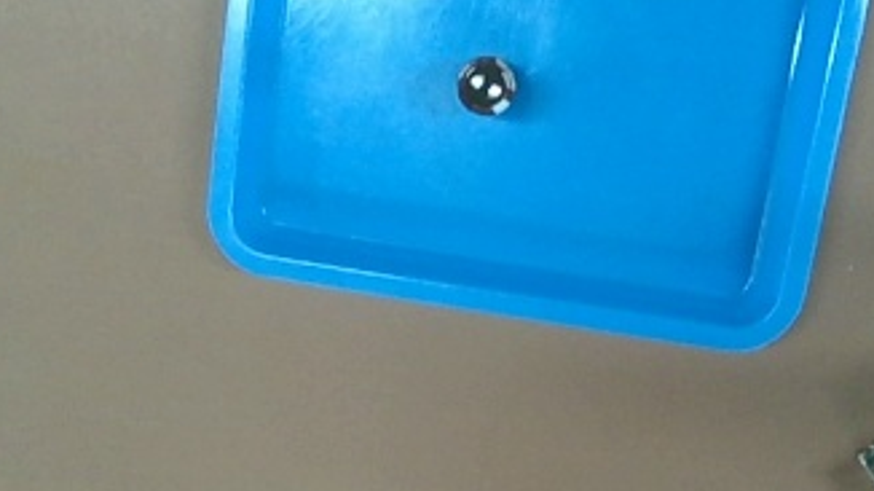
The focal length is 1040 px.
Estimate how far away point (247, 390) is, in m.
0.625
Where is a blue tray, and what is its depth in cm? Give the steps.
Position in the image: (671, 226)
Edges: (226, 15), (846, 114)
Apparent size = sqrt((846 - 226)^2 + (114 - 15)^2) = 628 px
Physical size ≈ 33.5 cm
Distance = focal length * physical size / apparent size = 1040 * 33.5 / 628 = 55.5 cm
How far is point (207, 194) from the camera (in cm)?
60.3
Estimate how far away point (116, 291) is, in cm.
61.7
